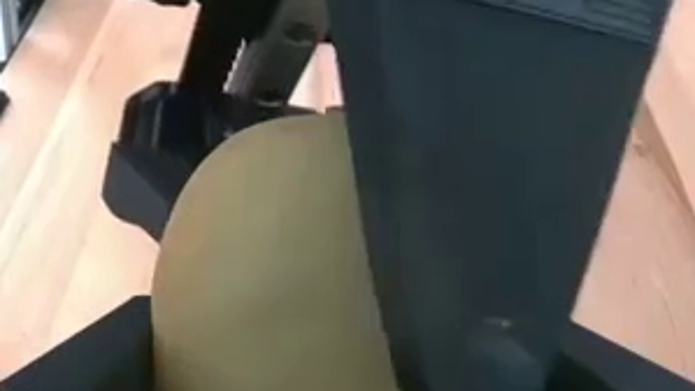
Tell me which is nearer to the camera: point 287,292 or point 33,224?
point 287,292

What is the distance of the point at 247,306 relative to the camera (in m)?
0.08

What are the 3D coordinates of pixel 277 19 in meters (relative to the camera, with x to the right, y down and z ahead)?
(-0.014, -0.034, 0.144)

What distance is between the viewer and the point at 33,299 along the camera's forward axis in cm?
29.3

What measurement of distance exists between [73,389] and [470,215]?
1.65 inches

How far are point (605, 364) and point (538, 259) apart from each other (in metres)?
0.03

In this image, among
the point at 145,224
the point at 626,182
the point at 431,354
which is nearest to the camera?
the point at 431,354

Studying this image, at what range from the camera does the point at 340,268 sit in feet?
0.26

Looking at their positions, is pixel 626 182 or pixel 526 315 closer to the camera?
pixel 526 315

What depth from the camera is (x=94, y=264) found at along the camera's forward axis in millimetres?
301

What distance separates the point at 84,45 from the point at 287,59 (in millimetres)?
325

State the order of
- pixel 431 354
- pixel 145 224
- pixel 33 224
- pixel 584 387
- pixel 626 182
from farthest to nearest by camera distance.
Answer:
pixel 33 224
pixel 626 182
pixel 145 224
pixel 584 387
pixel 431 354

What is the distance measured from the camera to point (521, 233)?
0.07 m

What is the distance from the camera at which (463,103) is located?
65mm

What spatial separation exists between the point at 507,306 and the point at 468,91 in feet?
0.06

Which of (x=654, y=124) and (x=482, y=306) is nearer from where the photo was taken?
(x=482, y=306)

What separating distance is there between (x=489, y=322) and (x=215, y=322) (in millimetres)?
31

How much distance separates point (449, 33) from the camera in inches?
2.57

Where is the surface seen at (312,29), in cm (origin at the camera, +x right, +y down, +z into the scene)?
(-0.7, -3.3, 14.8)

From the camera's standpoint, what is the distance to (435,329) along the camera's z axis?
6.3cm

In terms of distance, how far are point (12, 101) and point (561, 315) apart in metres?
0.41

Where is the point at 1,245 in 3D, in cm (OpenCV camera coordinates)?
(-15.4, 2.2, 32.1)

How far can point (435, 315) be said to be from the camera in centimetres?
6.3
